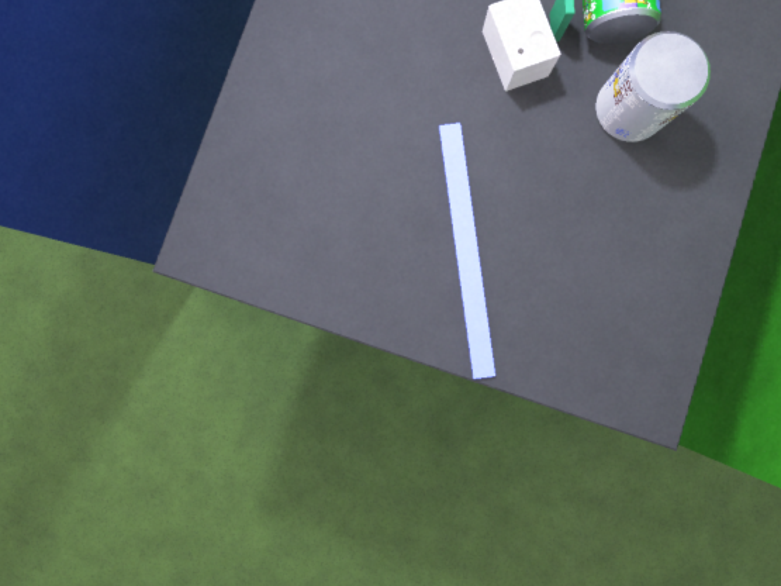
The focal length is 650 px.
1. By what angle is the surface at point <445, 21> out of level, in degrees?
0
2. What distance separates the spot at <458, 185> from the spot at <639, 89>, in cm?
19.8
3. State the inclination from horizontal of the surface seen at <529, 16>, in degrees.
0
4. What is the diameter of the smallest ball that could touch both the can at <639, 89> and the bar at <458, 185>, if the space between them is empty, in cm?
14.5
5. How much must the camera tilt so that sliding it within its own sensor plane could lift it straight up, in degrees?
87
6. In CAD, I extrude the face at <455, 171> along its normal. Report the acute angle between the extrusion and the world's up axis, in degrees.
0
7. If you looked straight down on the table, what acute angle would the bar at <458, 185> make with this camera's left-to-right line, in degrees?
83
